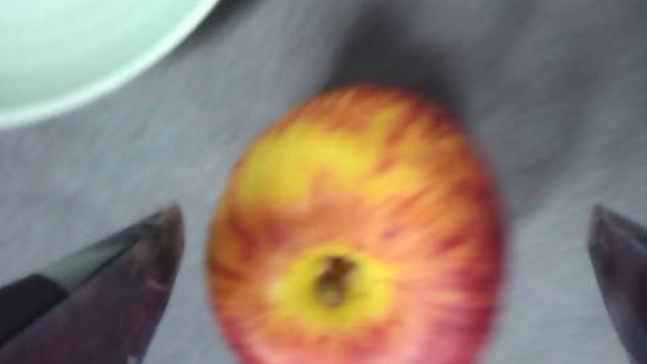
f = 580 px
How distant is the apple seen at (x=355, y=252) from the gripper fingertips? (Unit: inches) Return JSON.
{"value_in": 0.7}

